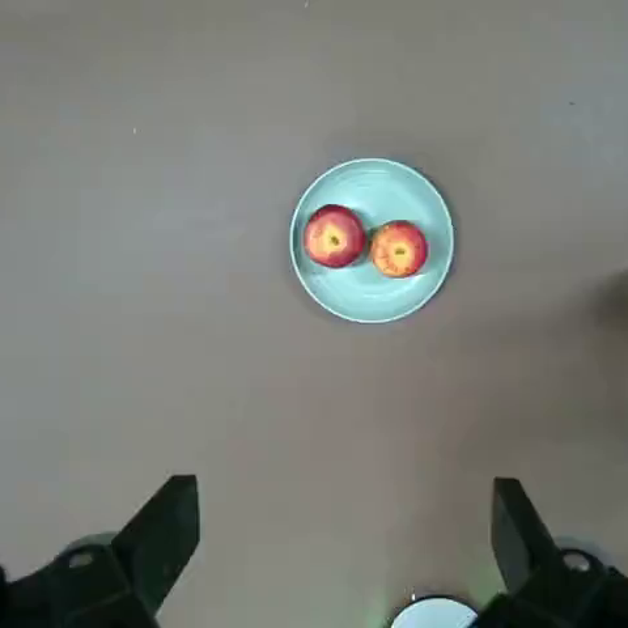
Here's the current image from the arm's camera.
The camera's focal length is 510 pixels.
### What is the distance that the fingertips are from the apple at (334, 234) (cm)?
44.4 cm

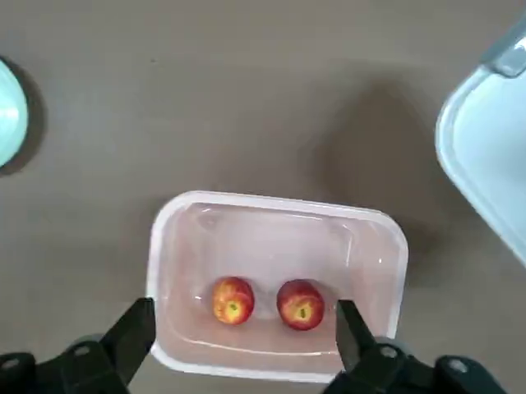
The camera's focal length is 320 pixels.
### What is the distance that the fingertips are from the apple at (300, 303) (cm)?
35.2 cm

